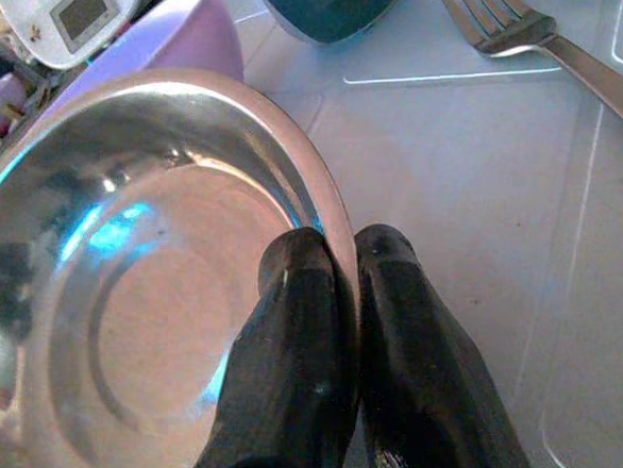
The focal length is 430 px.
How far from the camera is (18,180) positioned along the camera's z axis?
0.146 meters

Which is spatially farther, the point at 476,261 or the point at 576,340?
the point at 476,261

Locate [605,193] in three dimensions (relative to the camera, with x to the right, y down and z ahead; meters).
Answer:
(0.072, -0.010, 0.106)

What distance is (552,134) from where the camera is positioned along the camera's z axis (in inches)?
4.84

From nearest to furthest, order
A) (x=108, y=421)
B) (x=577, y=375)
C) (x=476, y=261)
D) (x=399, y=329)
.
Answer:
1. (x=399, y=329)
2. (x=577, y=375)
3. (x=476, y=261)
4. (x=108, y=421)

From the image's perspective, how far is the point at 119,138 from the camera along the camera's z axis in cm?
14.3

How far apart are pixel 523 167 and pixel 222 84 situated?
87mm

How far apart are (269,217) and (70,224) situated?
83 millimetres

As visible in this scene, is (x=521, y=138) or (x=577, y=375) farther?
(x=521, y=138)

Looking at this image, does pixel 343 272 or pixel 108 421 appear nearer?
pixel 343 272

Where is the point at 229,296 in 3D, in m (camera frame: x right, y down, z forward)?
(-0.025, 0.019, 0.130)

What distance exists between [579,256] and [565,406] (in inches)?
1.34

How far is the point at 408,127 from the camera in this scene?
157mm

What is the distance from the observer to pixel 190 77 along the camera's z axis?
0.380ft

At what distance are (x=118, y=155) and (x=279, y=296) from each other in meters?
0.109

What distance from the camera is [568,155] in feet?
0.383

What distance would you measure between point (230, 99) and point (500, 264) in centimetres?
8.0

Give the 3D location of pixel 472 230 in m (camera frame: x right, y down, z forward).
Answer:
(0.045, -0.001, 0.121)

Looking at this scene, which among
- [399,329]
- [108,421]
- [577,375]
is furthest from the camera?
[108,421]

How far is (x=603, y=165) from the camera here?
0.110 metres

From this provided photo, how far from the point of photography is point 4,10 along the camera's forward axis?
67.8cm

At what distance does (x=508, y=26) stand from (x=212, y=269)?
134 mm

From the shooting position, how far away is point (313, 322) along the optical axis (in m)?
0.064
